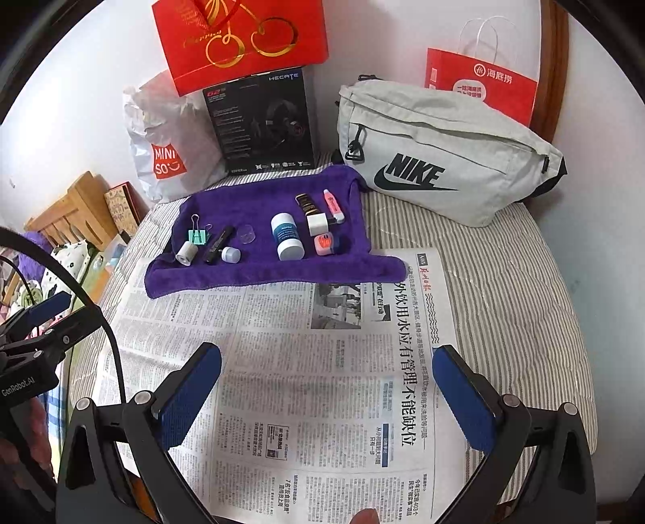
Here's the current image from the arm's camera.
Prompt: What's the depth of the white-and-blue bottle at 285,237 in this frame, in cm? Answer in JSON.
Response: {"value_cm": 33.5}

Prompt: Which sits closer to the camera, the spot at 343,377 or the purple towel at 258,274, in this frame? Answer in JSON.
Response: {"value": "spot at 343,377"}

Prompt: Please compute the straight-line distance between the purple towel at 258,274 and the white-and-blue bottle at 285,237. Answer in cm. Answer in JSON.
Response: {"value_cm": 6.3}

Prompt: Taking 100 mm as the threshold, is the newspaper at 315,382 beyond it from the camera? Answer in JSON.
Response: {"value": true}

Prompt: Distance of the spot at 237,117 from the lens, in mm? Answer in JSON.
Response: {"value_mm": 411}

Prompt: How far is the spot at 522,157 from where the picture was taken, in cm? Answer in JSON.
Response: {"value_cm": 25.3}

